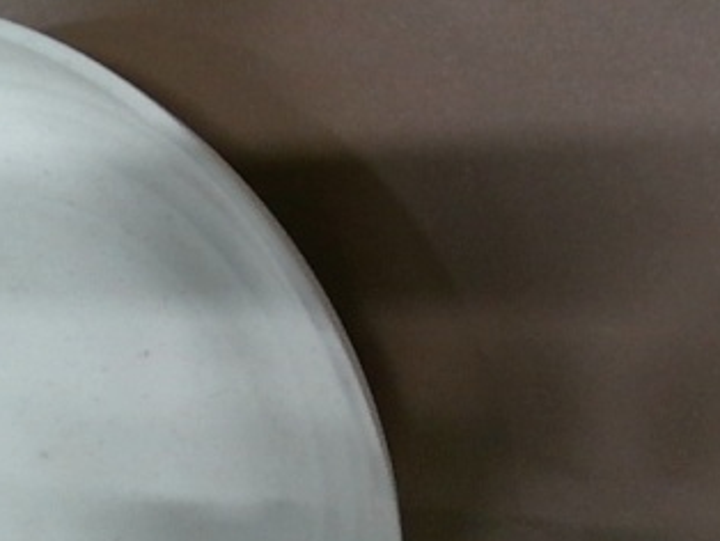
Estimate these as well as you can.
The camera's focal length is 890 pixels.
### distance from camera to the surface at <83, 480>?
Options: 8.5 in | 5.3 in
8.5 in

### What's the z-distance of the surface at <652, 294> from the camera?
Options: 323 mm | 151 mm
151 mm

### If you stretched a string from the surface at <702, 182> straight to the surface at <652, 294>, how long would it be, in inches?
0.8 in

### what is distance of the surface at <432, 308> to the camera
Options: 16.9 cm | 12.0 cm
16.9 cm

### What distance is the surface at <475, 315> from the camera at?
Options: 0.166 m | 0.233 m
0.166 m

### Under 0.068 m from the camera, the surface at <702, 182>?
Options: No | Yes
No

